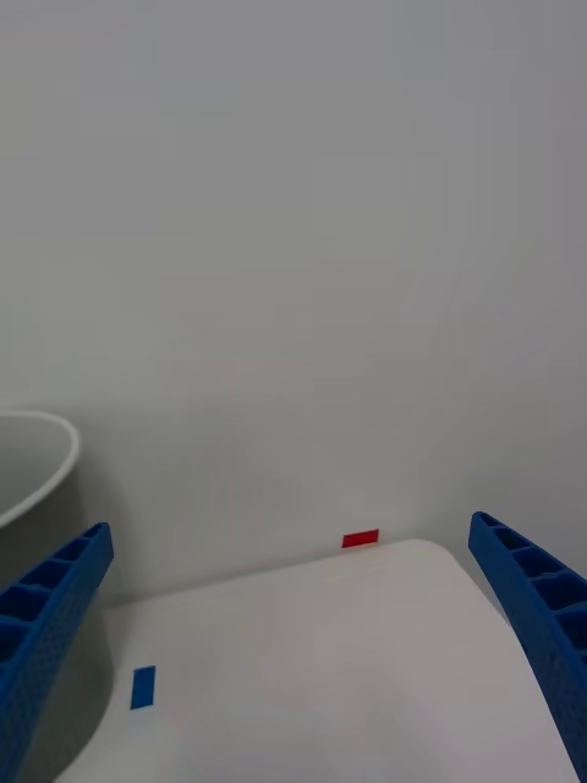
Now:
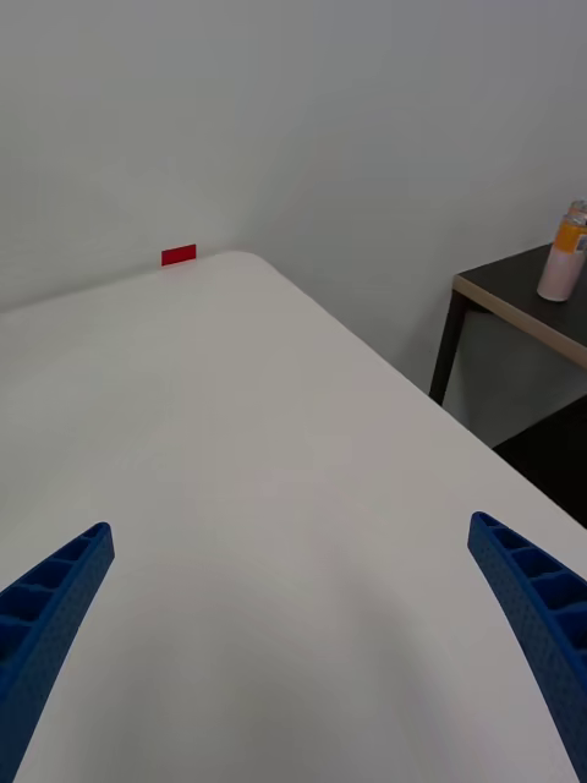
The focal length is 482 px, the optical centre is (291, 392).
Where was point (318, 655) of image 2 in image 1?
out of view
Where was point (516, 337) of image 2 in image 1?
out of view
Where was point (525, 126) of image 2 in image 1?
out of view
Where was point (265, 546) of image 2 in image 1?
out of view
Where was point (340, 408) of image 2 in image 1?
out of view
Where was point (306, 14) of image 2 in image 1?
[510, 324]
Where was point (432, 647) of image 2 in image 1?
out of view
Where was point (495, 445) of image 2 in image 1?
out of view
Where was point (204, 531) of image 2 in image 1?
out of view
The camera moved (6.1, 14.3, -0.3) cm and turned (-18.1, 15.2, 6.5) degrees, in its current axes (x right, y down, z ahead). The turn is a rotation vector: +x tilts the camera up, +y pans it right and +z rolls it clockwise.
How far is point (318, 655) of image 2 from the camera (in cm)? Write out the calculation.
Same point in image 1: out of view, so can't triangulate
Estimated depth ~ 25.2 cm
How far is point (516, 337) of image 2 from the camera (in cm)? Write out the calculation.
Same point in image 1: out of view, so can't triangulate
Estimated depth ~ 106.2 cm
